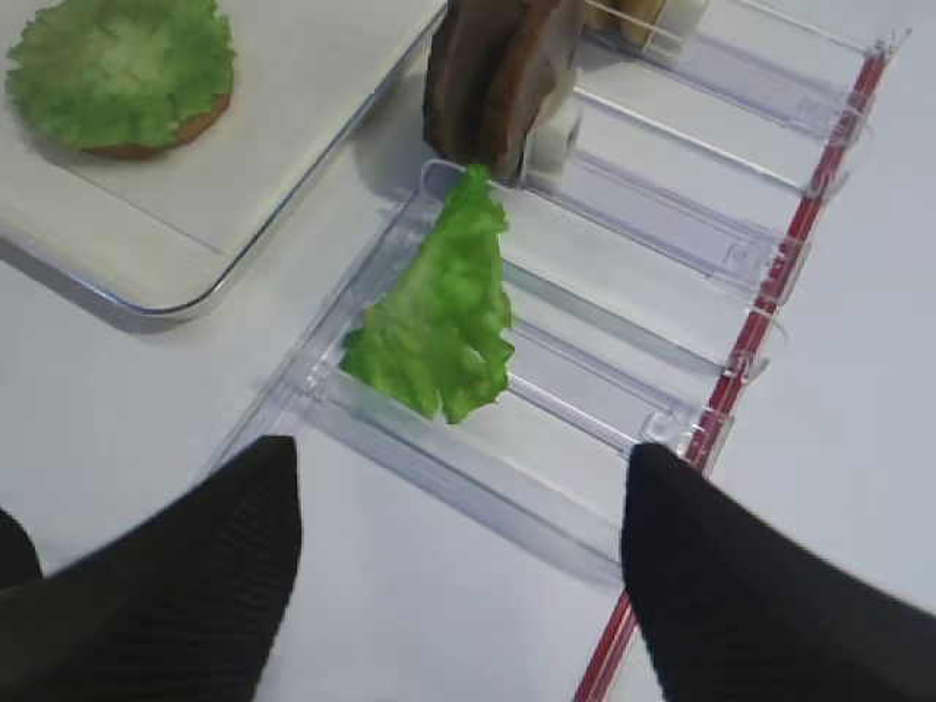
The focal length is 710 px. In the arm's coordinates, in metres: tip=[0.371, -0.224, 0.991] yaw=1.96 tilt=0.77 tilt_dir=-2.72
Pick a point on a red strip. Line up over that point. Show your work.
Red strip: at (619, 632)
Spot straight below the gripper: (477, 564)
Offset right in the image ≈ 0.057 m
Offset up in the image ≈ -0.025 m
Image right, in the arm's axes = (cos(yaw), sin(yaw)) = (cos(1.96), sin(1.96)) = (-0.379, 0.925)
Image up, in the arm's axes = (-sin(yaw), cos(yaw)) = (-0.925, -0.379)
Move = offset right * image right + offset up * image up = 0.057 * (-0.379, 0.925) + (-0.025) * (-0.925, -0.379) = (0.002, 0.062) m
Target = tip + move = (0.371, -0.224) + (0.002, 0.062) = (0.373, -0.162) m
Distance to move = sqrt(0.002^2 + 0.062^2) = 0.062 m
Lined up to begin with (within 0.02 m)? 0.062 >= 0.02, so no
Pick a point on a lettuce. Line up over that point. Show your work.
Lettuce: at (430, 350)
Spot straight below the gripper: (477, 564)
Offset right in the image ≈ -0.018 m
Offset up in the image ≈ 0.077 m
Image right, in the arm's axes = (cos(yaw), sin(yaw)) = (cos(1.96), sin(1.96)) = (-0.379, 0.925)
Image up, in the arm's axes = (-sin(yaw), cos(yaw)) = (-0.925, -0.379)
Move = offset right * image right + offset up * image up = -0.018 * (-0.379, 0.925) + 0.077 * (-0.925, -0.379) = (-0.064, -0.046) m
Target = tip + move = (0.371, -0.224) + (-0.064, -0.046) = (0.307, -0.270) m
Distance to move = sqrt((-0.064)^2 + (-0.046)^2) = 0.079 m
Lined up to begin with (within 0.02 m)? 0.079 >= 0.02, so no
